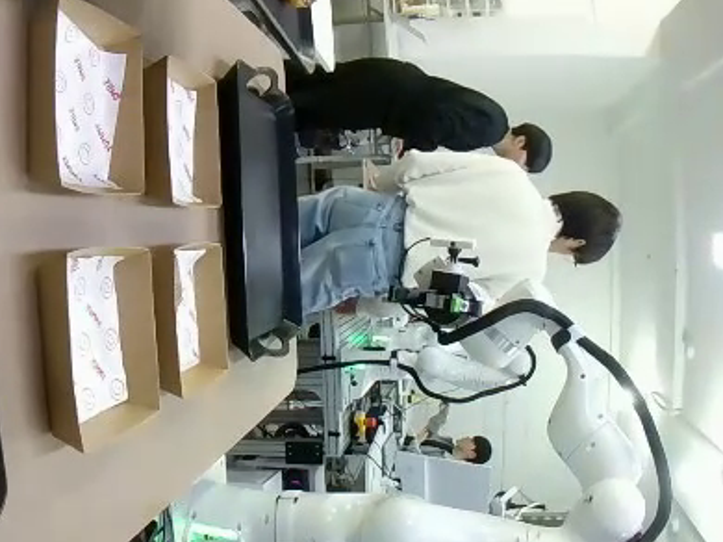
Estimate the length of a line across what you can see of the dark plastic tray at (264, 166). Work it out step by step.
Physical size ≈ 40.3 cm
Opposite edges: (254, 68), (265, 352)
Size in the image = √((265 − 254)² + (352 − 68)²) = 284 px
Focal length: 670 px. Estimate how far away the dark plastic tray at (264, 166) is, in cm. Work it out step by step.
Depth = focal length × physical size ÷ size in the image = 670 × 40.3 ÷ 284 = 95.1 cm
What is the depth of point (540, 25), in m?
4.009
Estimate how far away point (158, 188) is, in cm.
59.9
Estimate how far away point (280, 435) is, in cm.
275.5
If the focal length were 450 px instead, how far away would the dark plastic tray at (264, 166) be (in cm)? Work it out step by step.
Depth = focal length × physical size ÷ size in the image = 450 × 40.3 ÷ 284 = 63.9 cm
